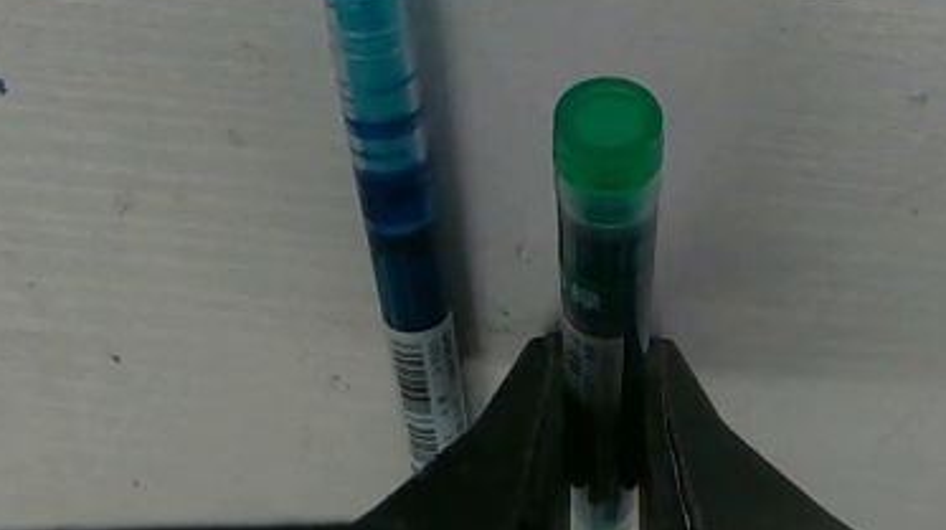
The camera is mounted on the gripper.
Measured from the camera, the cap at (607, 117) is 92mm away.
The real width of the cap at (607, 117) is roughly 10mm.
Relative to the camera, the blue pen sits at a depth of 113mm.
